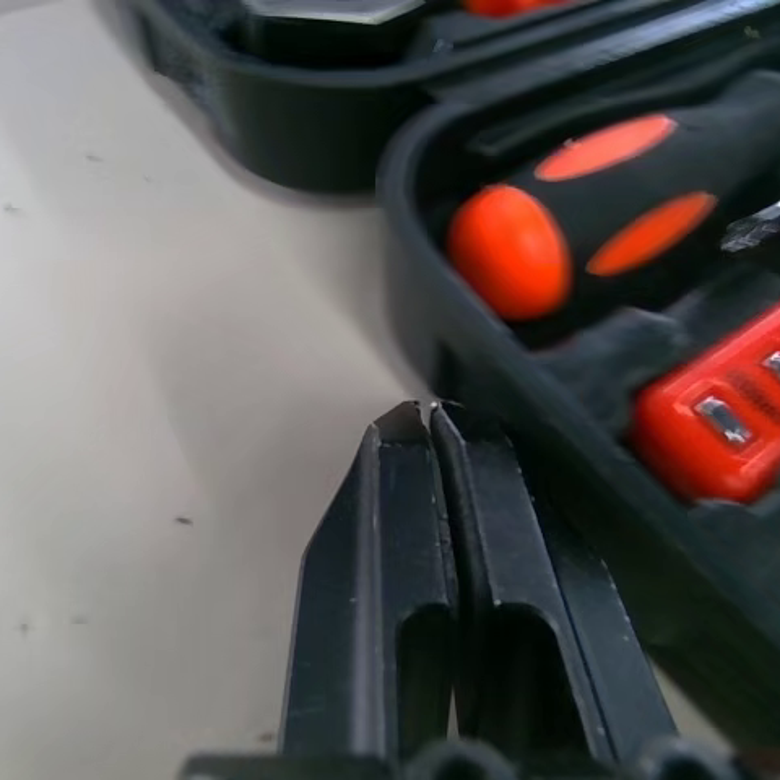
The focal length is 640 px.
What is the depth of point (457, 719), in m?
0.065
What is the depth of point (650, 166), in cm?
11.3
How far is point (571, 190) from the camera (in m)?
0.108
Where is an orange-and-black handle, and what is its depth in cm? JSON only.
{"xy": [558, 236], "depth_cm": 10.5}
